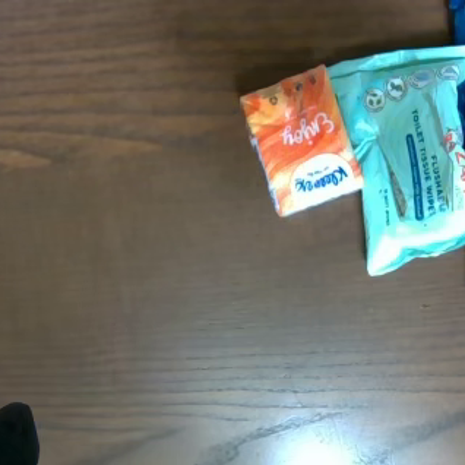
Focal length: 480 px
[request] What size is the orange packet located at (299, 142) along its longest edge? Use a full sentence.
[reply] Physically, the orange packet located at (299, 142) is about 0.073 meters in length.
[request] To grasp the orange packet located at (299, 142), what opening width is needed? Use a full sentence.
[reply] The true width of the orange packet located at (299, 142) is 0.050 meters.
[request] How far are the green wipes located at (418, 158) and the orange packet located at (299, 142) from each other? Use a full sentence.
[reply] The green wipes located at (418, 158) and the orange packet located at (299, 142) sit about 0.067 meters from each other.
